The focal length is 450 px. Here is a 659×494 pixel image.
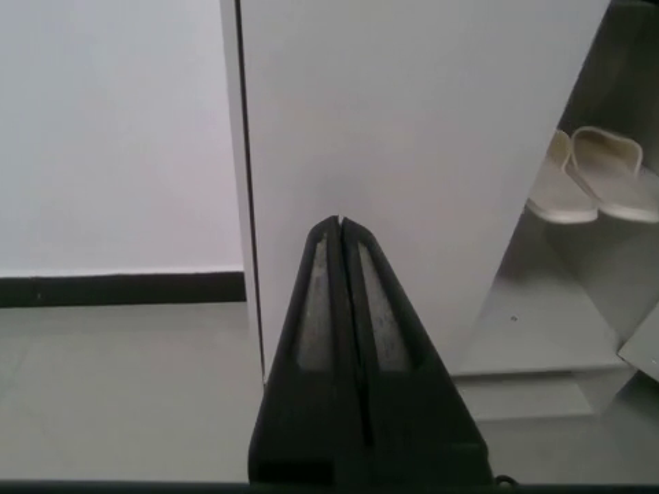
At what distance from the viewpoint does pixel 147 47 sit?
0.558 metres

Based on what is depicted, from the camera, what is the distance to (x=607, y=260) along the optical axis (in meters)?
0.686

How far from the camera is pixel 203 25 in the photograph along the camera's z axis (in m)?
0.549

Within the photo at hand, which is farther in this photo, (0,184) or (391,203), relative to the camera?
(0,184)

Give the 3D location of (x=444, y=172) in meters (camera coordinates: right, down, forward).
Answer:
(0.096, -0.063, 0.388)

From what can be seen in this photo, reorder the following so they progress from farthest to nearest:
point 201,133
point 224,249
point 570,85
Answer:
point 224,249 → point 201,133 → point 570,85

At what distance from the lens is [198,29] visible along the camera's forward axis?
1.811 ft

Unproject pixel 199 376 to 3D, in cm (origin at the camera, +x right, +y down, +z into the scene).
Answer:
(-21.7, 21.7, 73.9)

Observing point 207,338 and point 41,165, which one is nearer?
point 41,165

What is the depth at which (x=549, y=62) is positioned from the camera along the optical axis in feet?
1.104

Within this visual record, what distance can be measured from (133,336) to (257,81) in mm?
621

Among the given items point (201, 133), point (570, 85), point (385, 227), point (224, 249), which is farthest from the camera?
point (224, 249)

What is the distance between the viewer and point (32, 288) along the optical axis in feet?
2.567

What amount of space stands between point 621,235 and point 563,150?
18.6cm

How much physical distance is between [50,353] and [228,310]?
0.314 m

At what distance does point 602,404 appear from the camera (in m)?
0.705

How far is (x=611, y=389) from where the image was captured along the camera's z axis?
68.2cm

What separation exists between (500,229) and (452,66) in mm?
176

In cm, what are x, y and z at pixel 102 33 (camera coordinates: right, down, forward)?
(-28.1, -26.4, 54.2)

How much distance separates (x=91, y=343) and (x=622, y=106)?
91.3cm

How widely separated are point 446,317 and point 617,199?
0.222 metres

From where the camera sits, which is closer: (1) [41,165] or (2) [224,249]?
(1) [41,165]

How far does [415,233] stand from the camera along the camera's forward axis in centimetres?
42.9
